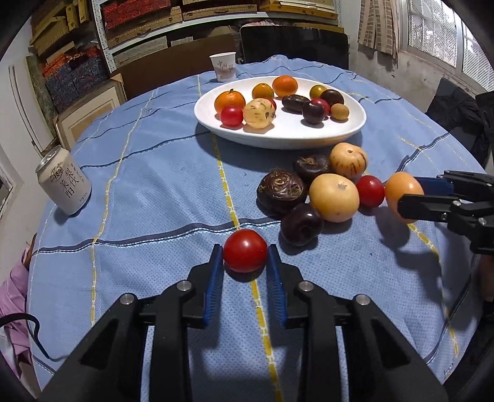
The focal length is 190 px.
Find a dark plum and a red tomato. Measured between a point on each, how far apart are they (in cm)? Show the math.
Dark plum: pixel (302, 229), depth ≈ 12.9 cm
Red tomato: pixel (244, 250), depth ≈ 11.7 cm
Offset in the image plane ≈ 4.2 cm
Depth offset = 12.9 − 11.7 = 1.2 cm
Distance = √(offset in the image plane² + depth offset²) = √(4.2² + 1.2²) = 4.4 cm
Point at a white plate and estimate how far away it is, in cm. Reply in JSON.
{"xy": [278, 136], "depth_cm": 16.9}
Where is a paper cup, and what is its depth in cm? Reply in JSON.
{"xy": [223, 67], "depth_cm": 41.4}
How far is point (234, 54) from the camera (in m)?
0.397
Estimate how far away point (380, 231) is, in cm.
13.6
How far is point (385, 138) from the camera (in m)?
0.215
